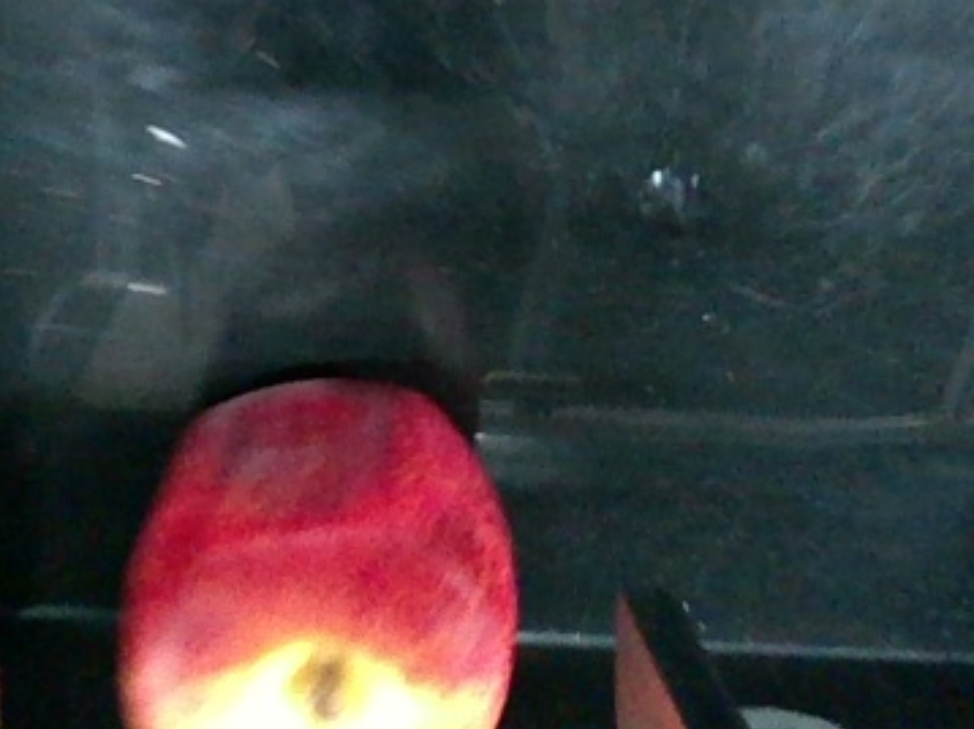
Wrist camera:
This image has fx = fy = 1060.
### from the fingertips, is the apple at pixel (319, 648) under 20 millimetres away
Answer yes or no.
Yes.

